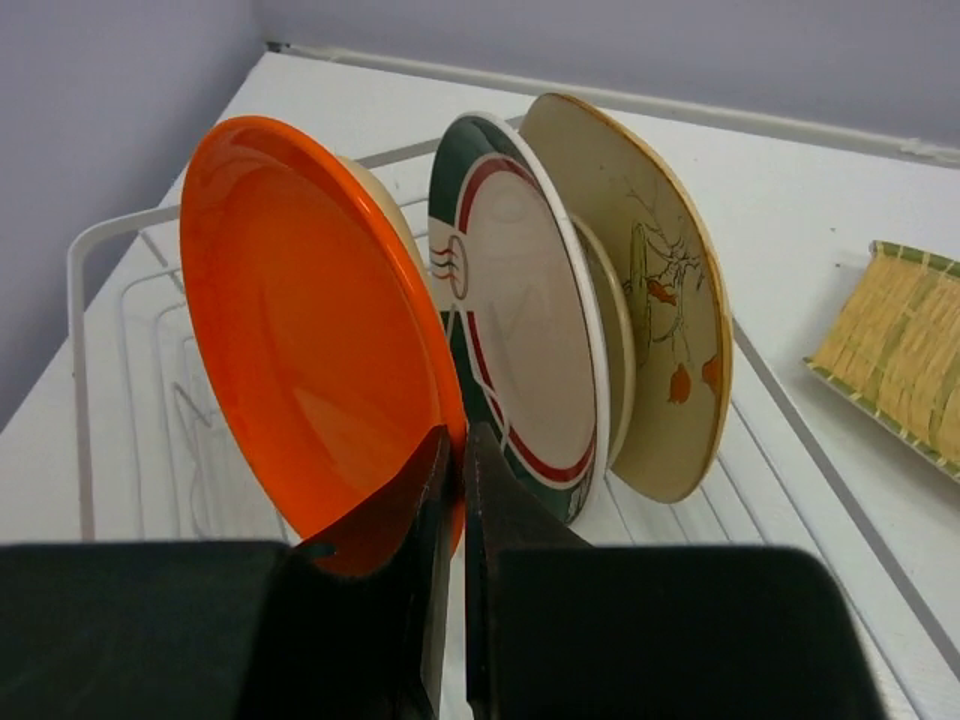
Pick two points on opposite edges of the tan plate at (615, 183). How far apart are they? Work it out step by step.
True size ≈ 15.8 cm
Edges: (594, 108), (697, 484)
Size in pixels = √((697 − 594)² + (484 − 108)²) = 390 px
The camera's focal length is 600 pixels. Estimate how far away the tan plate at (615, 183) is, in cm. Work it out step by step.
Depth = focal length × true size ÷ size in pixels = 600 × 15.8 ÷ 390 = 24.3 cm
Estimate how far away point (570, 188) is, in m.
0.276
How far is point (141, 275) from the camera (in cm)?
44.3
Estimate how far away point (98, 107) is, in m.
0.431
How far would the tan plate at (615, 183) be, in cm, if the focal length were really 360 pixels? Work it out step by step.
Depth = focal length × true size ÷ size in pixels = 360 × 15.8 ÷ 390 = 14.6 cm
